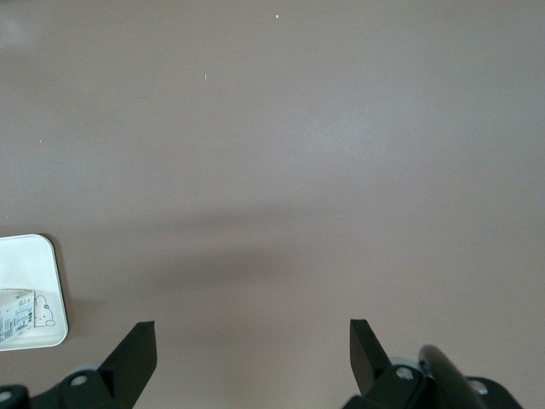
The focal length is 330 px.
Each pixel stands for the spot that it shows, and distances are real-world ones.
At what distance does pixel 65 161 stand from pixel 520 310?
2.852 ft

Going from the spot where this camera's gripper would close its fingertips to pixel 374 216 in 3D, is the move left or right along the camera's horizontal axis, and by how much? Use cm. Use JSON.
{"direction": "right", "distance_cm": 18.7}

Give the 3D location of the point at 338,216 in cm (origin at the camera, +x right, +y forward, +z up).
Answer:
(11.4, 58.6, -2.0)

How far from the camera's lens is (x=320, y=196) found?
22.97 inches

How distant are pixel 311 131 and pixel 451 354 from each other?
1.587 ft

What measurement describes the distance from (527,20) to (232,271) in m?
0.648

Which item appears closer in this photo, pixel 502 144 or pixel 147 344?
pixel 147 344

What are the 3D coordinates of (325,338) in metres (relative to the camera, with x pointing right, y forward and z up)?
(0.096, 0.614, -0.248)

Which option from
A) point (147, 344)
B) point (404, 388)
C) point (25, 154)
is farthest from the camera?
point (25, 154)

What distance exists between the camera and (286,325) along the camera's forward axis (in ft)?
2.017

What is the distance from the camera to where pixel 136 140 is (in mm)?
588

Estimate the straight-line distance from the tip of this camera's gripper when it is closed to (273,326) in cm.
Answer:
48.3

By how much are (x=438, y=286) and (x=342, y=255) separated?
0.182m

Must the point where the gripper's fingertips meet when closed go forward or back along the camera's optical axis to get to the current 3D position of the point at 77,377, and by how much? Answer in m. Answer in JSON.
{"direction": "back", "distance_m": 0.060}

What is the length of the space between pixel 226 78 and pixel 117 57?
0.644 feet

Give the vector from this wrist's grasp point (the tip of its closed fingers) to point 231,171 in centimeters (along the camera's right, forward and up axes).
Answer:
(-6.6, 42.3, 12.0)

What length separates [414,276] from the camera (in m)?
0.591

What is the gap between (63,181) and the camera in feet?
1.981

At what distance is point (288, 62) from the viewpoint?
55.8 centimetres

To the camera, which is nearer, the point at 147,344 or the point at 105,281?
the point at 147,344

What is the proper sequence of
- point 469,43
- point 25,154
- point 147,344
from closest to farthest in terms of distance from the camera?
point 147,344 < point 469,43 < point 25,154

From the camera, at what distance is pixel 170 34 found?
1.846ft

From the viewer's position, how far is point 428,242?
1.911ft

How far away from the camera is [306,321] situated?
612mm

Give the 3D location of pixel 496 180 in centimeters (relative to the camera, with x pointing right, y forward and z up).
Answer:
(38.2, 56.3, 4.4)

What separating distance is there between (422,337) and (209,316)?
39.8 centimetres

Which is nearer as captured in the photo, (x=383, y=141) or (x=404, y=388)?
(x=404, y=388)
